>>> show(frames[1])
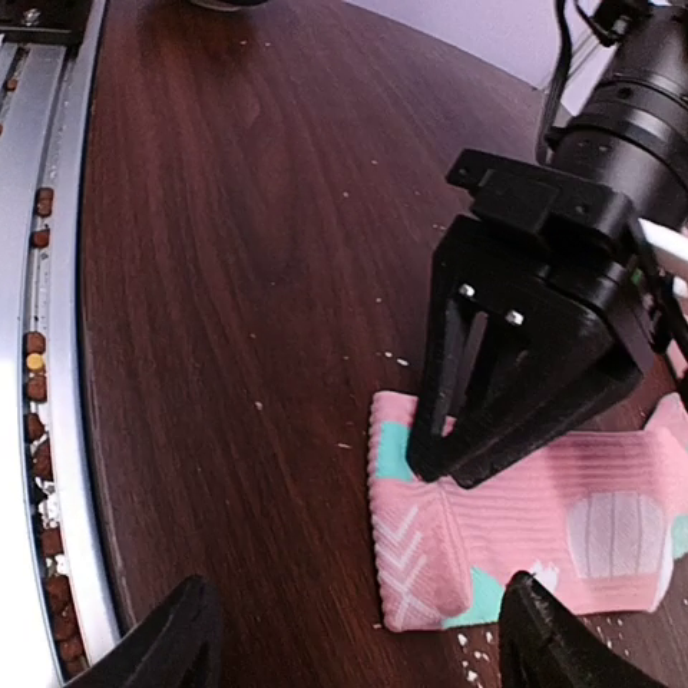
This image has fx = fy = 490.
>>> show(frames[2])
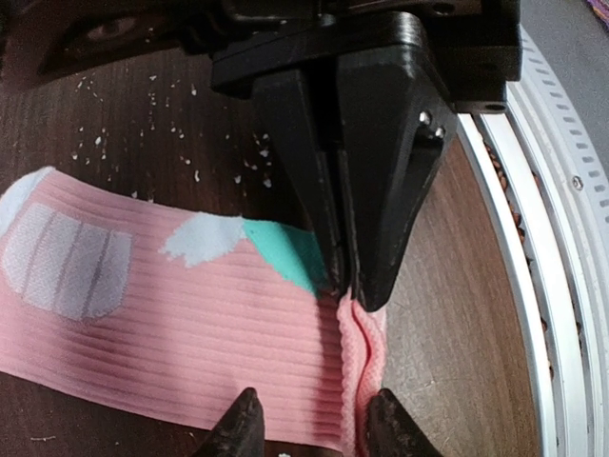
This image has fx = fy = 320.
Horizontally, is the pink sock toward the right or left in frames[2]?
left
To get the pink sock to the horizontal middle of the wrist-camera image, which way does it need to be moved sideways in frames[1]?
left
